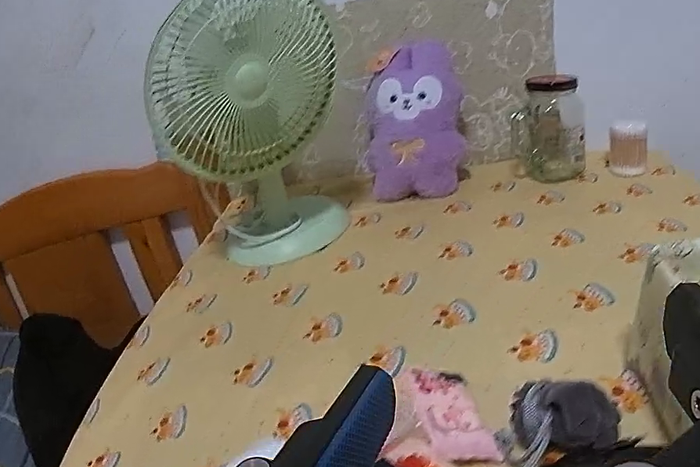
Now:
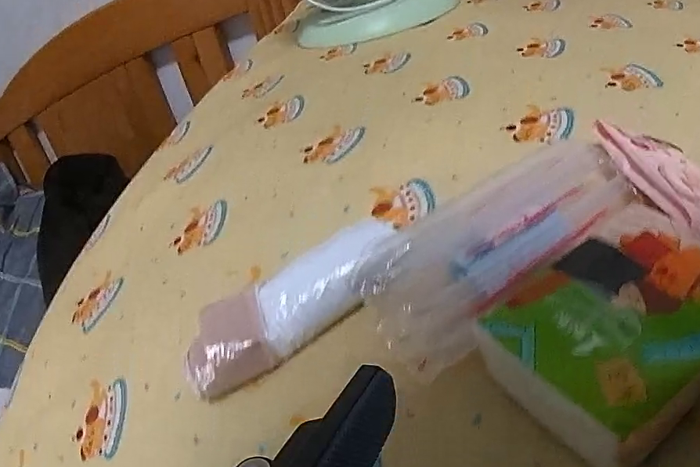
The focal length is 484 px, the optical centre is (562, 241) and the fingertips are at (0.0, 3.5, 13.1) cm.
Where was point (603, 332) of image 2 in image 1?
out of view
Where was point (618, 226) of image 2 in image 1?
[399, 450]
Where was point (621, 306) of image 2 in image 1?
out of view
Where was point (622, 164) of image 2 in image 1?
[414, 405]
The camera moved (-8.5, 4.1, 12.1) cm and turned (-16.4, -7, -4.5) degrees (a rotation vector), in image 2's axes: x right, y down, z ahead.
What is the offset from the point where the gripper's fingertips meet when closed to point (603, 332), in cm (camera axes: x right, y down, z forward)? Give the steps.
In image 1: out of view, so can't triangulate
Depth ≈ 12.2 cm
Right of the camera = (x − centre x) × depth / focal length = (603 − 562) × 12.2 / 484 = 1.0 cm
Down from the camera = (y − centre y) × depth / focal length = (332 − 241) × 12.2 / 484 = 2.3 cm
Offset = (right, down, depth) − fingertips = (1.0, 2.3, 12.2) − (0.0, 3.5, 13.1) = (1.0, -1.2, -0.9) cm
Would the fingertips close on that exact spot? maybe
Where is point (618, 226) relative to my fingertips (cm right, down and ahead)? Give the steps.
In image 1: (399, 450)
Lens distortion: too large to triangulate
Depth ≈ 15.2 cm
Right of the camera = (x − centre x) × depth / focal length = (618 − 562) × 15.2 / 484 = 1.8 cm
Down from the camera = (y − centre y) × depth / focal length = (226 − 241) × 15.2 / 484 = -0.5 cm
Offset = (right, down, depth) − fingertips = (1.8, -0.5, 15.2) − (0.0, 3.5, 13.1) = (1.8, -4.0, 2.1) cm
Would the fingertips close on that exact spot? no
